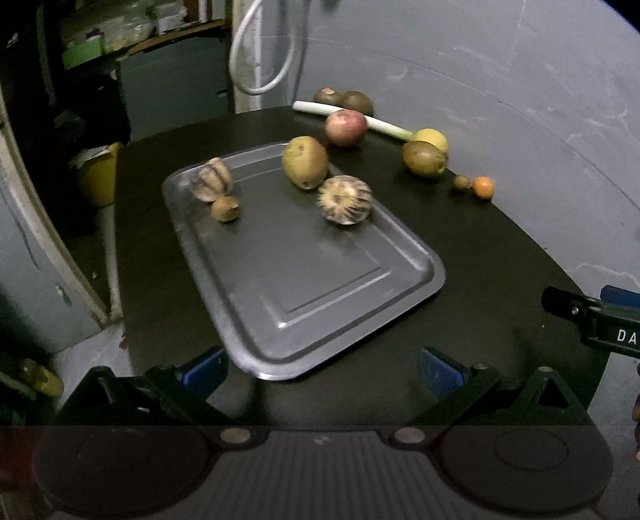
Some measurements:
> In this picture, how far from the camera is the wall @ (x=500, y=100)?
A: 52 centimetres B: 31 centimetres
B
> What distance is the spot at pixel (x=279, y=197) from the camera at?
A: 20 centimetres B: 34 centimetres
B
> What's nearer the camera in this picture, the spot at pixel (x=361, y=271) or the spot at pixel (x=257, y=174)?
A: the spot at pixel (x=257, y=174) B: the spot at pixel (x=361, y=271)
B
> The spot at pixel (x=222, y=62) or the spot at pixel (x=311, y=415): which one is farther away from the camera?
A: the spot at pixel (x=222, y=62) B: the spot at pixel (x=311, y=415)
A
> quick q: the spot at pixel (x=382, y=239) under 61 centimetres from the cam?
A: Yes B: No
A
